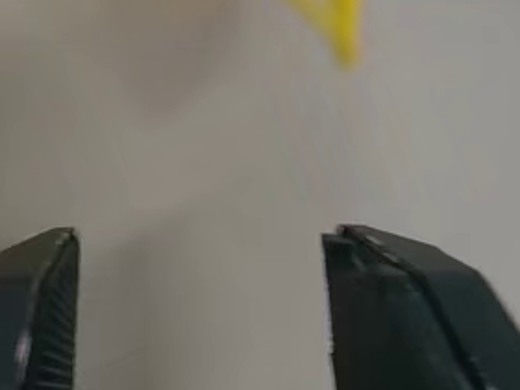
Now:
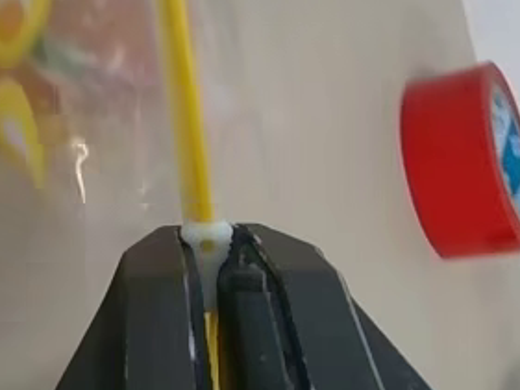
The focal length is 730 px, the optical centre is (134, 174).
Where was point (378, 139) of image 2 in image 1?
out of view
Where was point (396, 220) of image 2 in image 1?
out of view
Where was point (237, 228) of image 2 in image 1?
on the gripper
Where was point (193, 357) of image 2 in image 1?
on the gripper
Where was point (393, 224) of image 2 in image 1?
out of view
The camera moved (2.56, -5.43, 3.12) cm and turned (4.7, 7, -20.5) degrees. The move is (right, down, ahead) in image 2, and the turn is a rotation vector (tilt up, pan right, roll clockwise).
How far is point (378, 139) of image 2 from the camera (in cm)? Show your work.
In image 1: out of view, so can't triangulate
Estimated depth ≈ 39.7 cm
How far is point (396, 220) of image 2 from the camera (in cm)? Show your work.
In image 1: out of view, so can't triangulate
Estimated depth ≈ 39.4 cm
